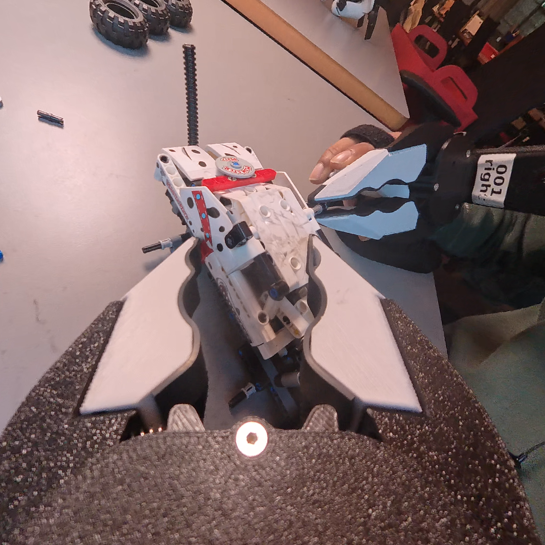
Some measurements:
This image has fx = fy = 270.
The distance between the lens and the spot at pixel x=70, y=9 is 0.268 m.
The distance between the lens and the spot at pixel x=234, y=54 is 0.399 m.
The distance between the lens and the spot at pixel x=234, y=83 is 0.361 m.
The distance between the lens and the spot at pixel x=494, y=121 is 0.883 m.
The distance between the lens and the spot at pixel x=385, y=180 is 0.194 m.
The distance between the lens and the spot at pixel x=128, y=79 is 0.263 m.
